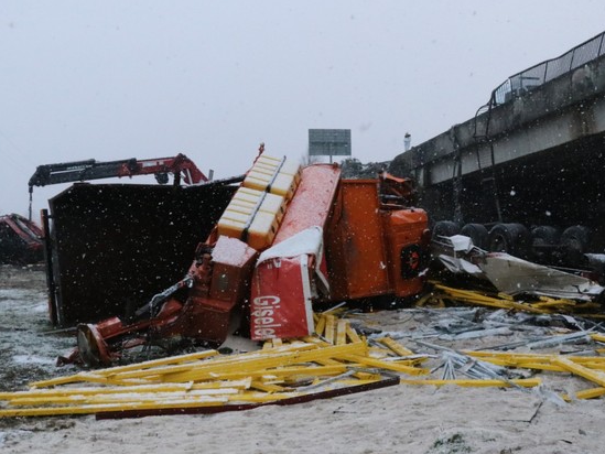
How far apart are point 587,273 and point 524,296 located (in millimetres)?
964

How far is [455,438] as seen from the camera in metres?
3.14

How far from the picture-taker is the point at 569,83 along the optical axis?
47.0 ft

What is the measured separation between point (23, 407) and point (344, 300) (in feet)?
16.7

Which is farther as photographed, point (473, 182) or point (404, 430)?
point (473, 182)

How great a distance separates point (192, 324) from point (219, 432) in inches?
103

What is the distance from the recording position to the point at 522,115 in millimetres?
16439

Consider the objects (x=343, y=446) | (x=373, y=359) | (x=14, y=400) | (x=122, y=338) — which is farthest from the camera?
(x=122, y=338)

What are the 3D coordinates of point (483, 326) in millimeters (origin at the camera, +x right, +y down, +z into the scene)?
(2280, 1258, 7009)

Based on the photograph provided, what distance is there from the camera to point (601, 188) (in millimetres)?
21836

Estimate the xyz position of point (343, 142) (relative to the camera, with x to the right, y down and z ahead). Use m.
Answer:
(2.87, -5.92, 39.28)

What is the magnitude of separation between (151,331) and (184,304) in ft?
1.57

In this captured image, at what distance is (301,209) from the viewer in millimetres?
7754

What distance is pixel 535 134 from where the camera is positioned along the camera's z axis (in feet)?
53.3

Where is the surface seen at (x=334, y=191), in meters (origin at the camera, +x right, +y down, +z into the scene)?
(0.47, -0.52, 8.17)

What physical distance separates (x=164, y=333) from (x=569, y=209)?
68.9 feet

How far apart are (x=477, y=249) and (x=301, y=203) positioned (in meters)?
3.27

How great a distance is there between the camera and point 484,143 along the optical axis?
18.9m

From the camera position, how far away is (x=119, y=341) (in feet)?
20.2

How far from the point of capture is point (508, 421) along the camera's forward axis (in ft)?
11.7

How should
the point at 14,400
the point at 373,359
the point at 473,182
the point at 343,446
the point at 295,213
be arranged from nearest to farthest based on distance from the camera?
the point at 343,446, the point at 14,400, the point at 373,359, the point at 295,213, the point at 473,182

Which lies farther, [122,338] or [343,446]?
[122,338]

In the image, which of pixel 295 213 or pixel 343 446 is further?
pixel 295 213
